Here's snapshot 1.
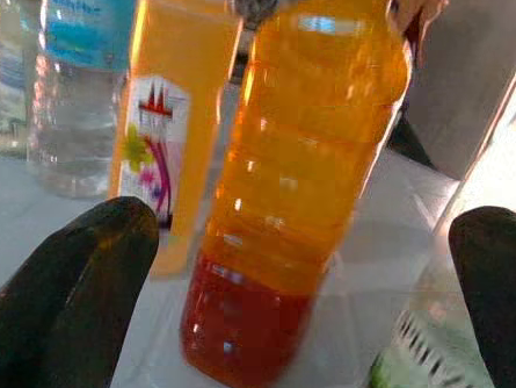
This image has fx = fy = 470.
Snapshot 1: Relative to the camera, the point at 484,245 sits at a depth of 8.7 cm.
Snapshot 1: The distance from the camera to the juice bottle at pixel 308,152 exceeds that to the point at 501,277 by 8.8 cm.
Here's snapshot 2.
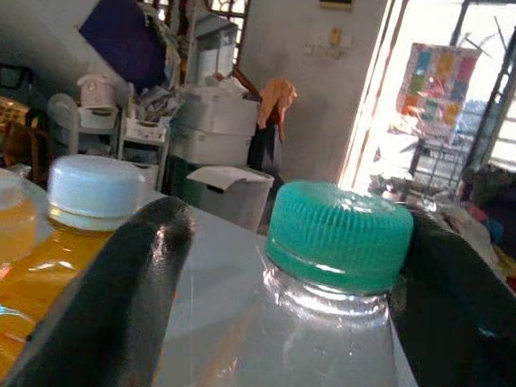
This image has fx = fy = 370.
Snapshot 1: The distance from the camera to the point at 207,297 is 20.6 cm.
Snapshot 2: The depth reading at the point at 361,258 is 7.6 cm.
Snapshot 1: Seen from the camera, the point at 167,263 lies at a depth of 27.0 cm.
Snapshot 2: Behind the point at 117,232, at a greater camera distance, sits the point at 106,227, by 4.5 cm.
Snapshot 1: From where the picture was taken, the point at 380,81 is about 15.7 cm away.
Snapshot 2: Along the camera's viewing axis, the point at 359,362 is 8.5 cm out.
